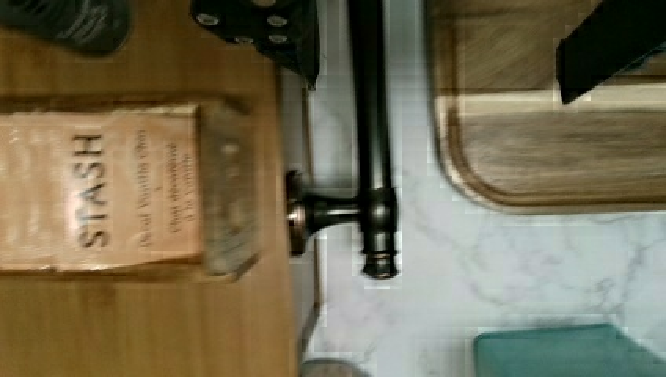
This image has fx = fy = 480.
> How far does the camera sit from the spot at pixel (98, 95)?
roughly 25.0 cm
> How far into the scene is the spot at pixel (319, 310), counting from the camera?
roughly 36.4 cm
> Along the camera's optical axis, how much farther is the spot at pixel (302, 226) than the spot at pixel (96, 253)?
roughly 7.0 cm
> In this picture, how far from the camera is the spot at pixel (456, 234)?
roughly 36.8 cm
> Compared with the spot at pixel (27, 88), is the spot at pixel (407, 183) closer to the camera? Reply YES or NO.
NO
